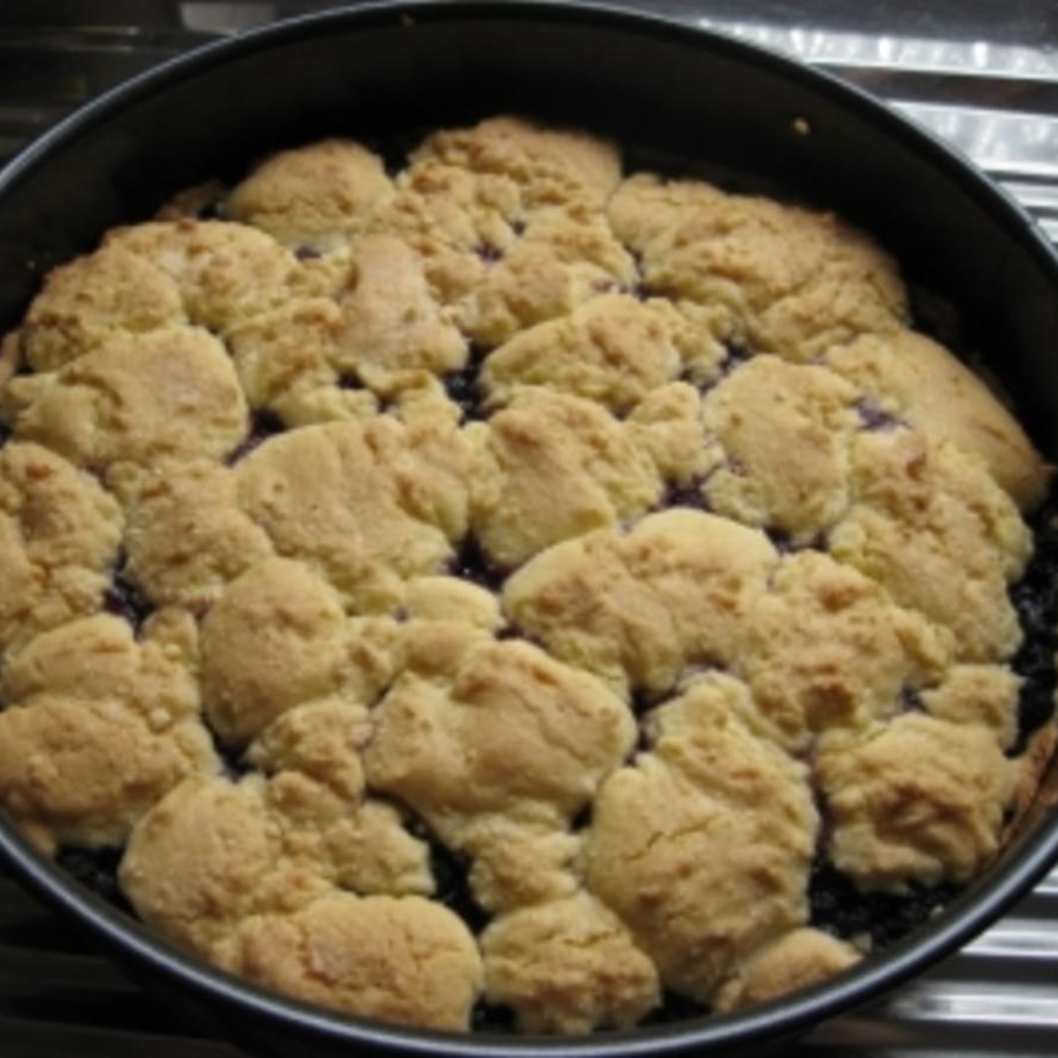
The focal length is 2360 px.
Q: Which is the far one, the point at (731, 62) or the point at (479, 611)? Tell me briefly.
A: Looks like the point at (731, 62).
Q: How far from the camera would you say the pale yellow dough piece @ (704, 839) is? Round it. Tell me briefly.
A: Roughly 47 cm.
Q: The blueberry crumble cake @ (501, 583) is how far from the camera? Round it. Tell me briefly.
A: It's roughly 50 cm from the lens.
